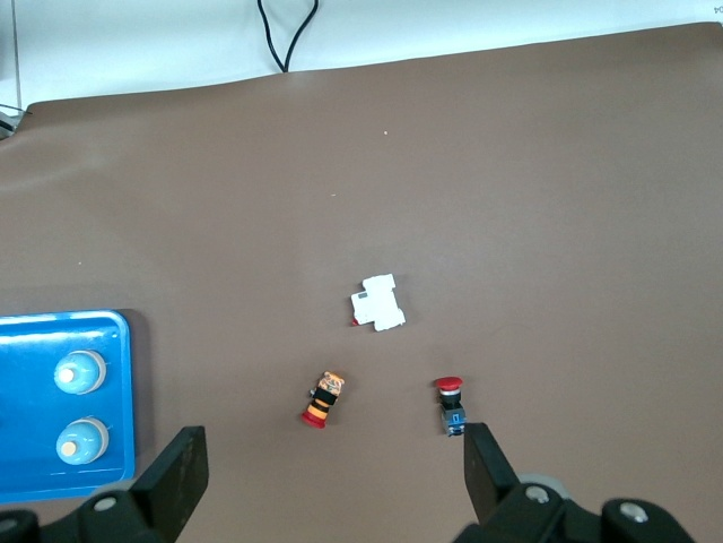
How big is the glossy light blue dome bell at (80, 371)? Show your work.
Physical size ~ 6.1 cm
Edge pixels: (80, 351), (80, 394)
Apparent size = 394 - 351 = 43 px
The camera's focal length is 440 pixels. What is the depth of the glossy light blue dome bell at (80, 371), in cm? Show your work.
Distance = focal length * physical size / apparent size = 440 * 6.1 / 43 = 62.4 cm
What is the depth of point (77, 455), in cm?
60.3
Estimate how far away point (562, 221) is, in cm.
67.2
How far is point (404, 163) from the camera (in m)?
0.679
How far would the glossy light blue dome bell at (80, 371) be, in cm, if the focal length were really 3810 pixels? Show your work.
Distance = focal length * physical size / apparent size = 3810 * 6.1 / 43 = 540.5 cm
